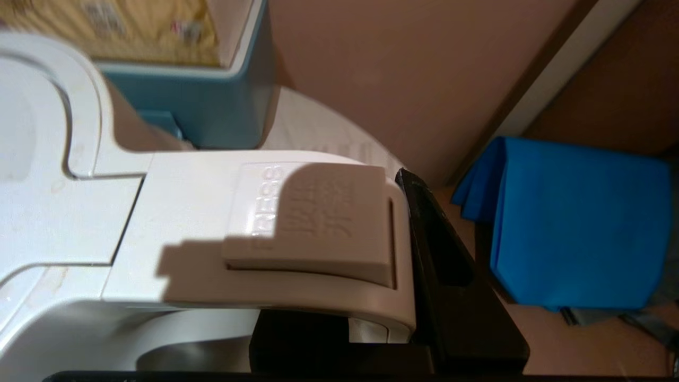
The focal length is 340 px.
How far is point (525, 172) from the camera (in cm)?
48.3
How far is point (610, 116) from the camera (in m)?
0.501
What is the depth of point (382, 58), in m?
0.425
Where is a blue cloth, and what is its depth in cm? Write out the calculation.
Location: (572, 223)
Edges: (548, 308), (571, 145)
Apparent size = √((571 - 548)² + (308 - 145)²) = 165 px
Physical size ≈ 25.3 cm
Distance = focal length · physical size / apparent size = 340 · 25.3 / 165 = 52.1 cm
